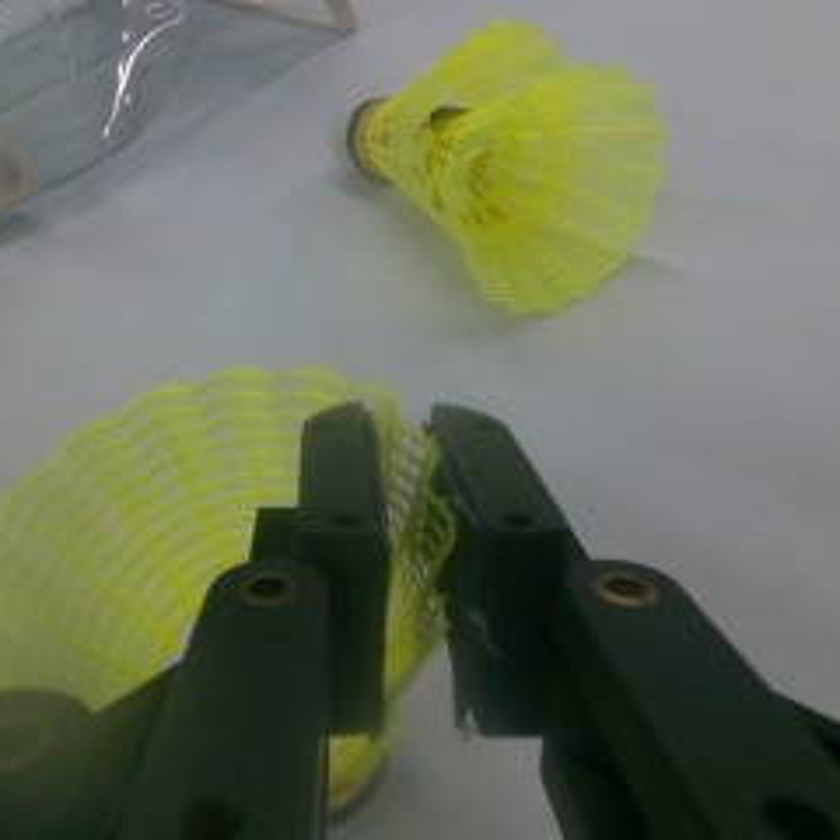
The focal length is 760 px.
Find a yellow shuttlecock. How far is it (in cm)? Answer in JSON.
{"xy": [516, 141], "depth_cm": 22.4}
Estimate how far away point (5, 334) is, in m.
0.255
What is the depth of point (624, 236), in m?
0.221
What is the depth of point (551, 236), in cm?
23.0
